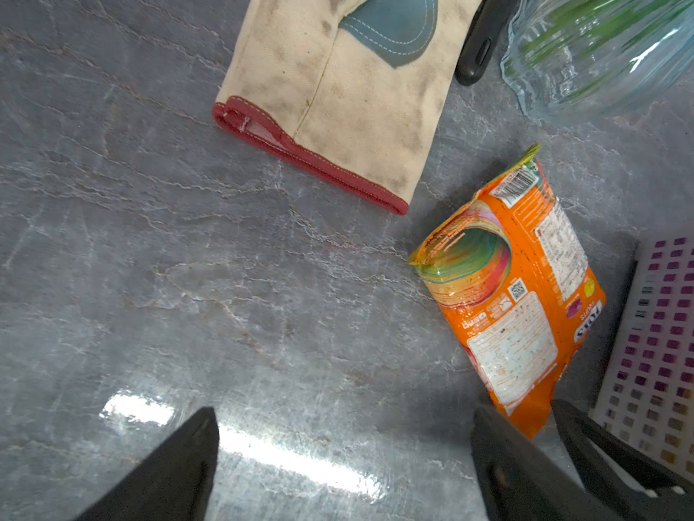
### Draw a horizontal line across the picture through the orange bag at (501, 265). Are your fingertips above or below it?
below

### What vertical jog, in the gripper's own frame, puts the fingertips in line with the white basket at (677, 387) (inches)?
3.2in down

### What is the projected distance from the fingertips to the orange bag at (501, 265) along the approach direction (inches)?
4.3in

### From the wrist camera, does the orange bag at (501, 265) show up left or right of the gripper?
right

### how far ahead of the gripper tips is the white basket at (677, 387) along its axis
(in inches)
3.2in

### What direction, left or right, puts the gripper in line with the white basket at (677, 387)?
right

